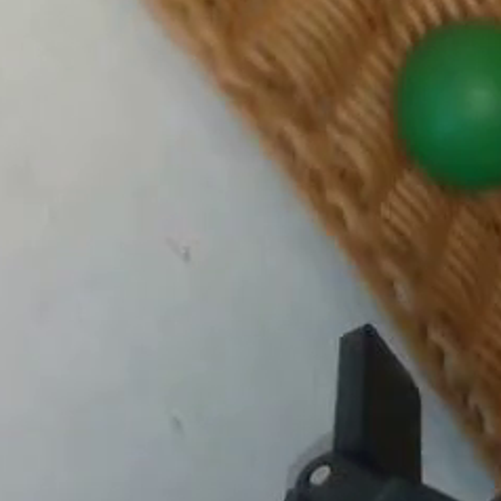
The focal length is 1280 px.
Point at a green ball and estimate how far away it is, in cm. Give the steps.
Location: (476, 89)
Edge pixels: (474, 22), (474, 190)
Apparent size = 190 − 22 = 168 px
True size ≈ 4.3 cm
Distance from the camera = focal length × true size / apparent size = 1280 × 4.3 / 168 = 32.8 cm
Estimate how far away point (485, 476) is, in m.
0.46
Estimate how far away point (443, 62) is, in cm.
33.5
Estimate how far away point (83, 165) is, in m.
0.40
